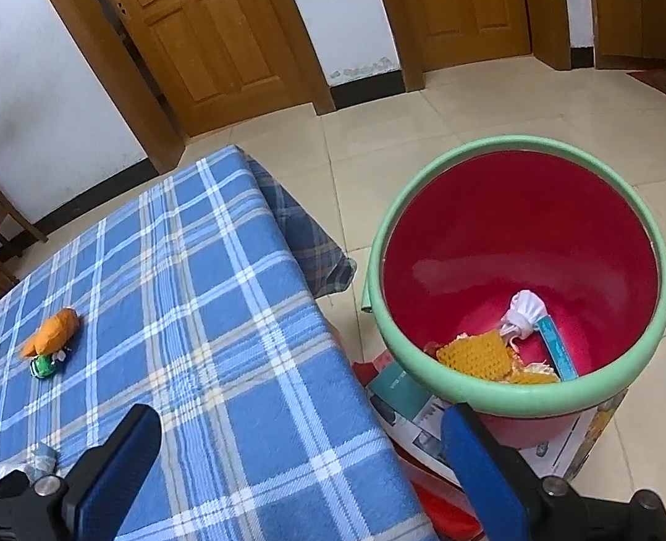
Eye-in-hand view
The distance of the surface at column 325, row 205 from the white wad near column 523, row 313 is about 0.9 m.
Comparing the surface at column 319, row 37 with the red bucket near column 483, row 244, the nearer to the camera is the red bucket near column 483, row 244.
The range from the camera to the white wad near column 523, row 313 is 0.4 m.
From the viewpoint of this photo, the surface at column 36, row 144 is 1.5 m away.
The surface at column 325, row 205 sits 1.2 m from the camera.
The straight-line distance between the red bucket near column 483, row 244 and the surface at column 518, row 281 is 0.1 m.
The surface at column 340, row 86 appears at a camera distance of 1.6 m.
